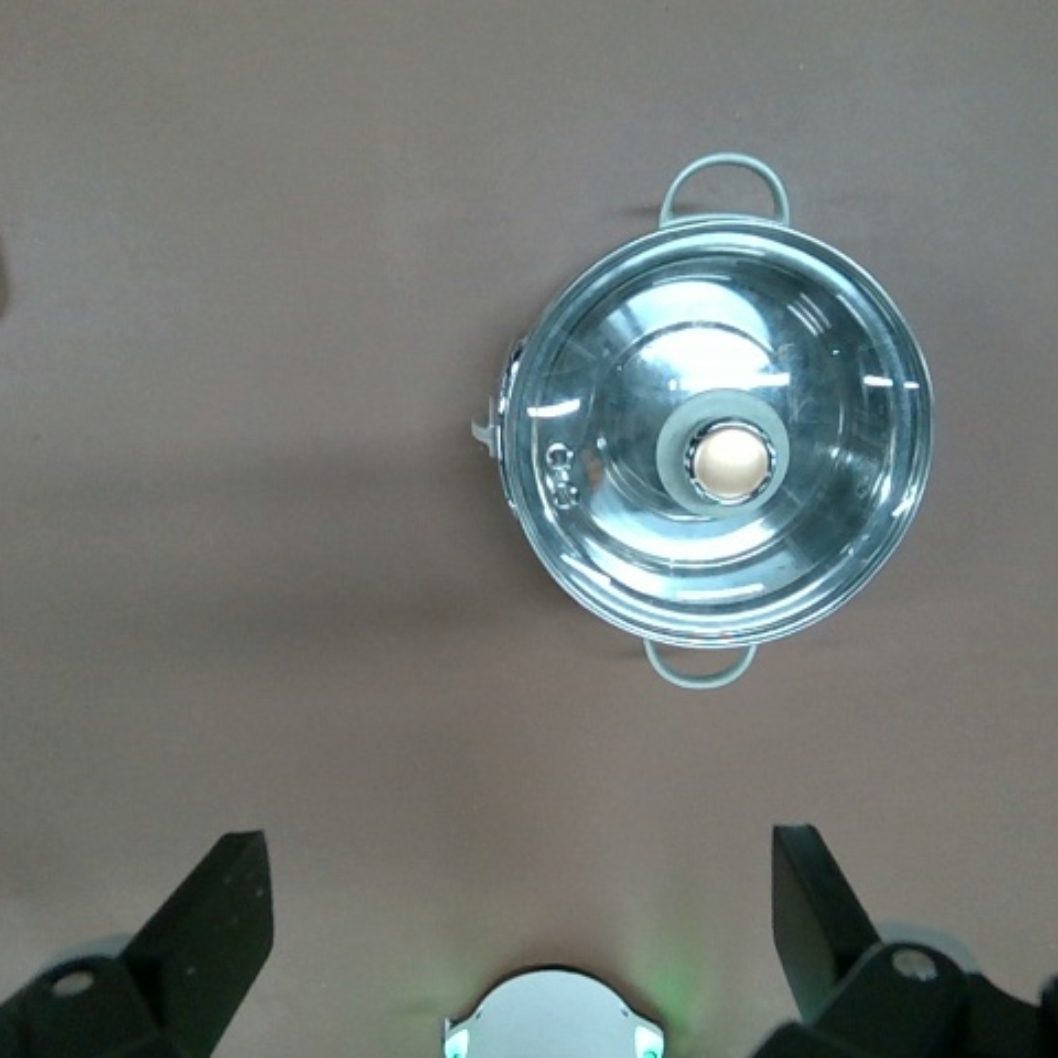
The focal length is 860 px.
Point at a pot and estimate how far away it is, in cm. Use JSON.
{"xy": [708, 430], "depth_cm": 43.6}
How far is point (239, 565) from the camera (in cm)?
63.9
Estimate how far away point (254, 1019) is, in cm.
74.5
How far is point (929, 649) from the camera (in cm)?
65.0
